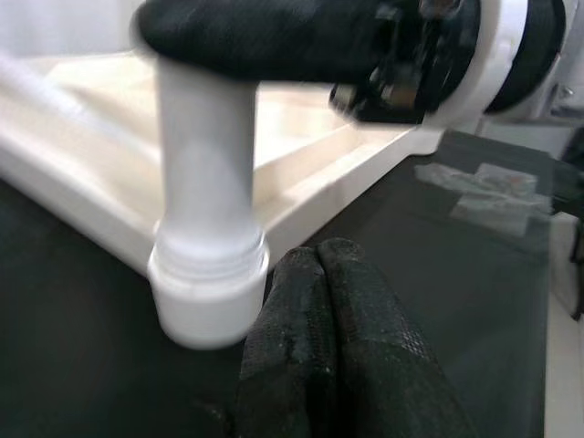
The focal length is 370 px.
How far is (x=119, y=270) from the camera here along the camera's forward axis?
0.20 meters

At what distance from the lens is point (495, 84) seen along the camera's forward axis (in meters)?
0.11

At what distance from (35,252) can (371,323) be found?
0.21 metres

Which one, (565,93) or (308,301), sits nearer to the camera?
(308,301)

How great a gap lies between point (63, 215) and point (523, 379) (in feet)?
0.95

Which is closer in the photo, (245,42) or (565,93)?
(245,42)

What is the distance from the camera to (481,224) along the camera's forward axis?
30.4 centimetres

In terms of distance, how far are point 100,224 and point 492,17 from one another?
7.87 inches

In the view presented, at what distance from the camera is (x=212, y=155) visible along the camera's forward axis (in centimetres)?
11.6

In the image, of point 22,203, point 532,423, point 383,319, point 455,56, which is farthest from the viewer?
point 22,203

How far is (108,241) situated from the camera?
0.669 feet

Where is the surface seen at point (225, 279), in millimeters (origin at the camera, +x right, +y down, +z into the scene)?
(-27, 24, 143)

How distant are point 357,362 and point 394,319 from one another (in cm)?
1.1

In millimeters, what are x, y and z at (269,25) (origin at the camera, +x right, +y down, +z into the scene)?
(-6, -43, 82)

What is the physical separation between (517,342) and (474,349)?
0.03m

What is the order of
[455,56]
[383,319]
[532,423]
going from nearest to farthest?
[383,319], [455,56], [532,423]

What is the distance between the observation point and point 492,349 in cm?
18.8

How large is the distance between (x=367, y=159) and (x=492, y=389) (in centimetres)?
19.1

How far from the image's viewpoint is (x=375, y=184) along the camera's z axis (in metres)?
0.33

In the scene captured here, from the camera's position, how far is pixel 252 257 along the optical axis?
150 millimetres

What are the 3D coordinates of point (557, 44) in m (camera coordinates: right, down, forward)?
(0.080, -0.053, 0.112)

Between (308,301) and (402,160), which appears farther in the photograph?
(402,160)

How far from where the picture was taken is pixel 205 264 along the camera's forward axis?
0.455 feet
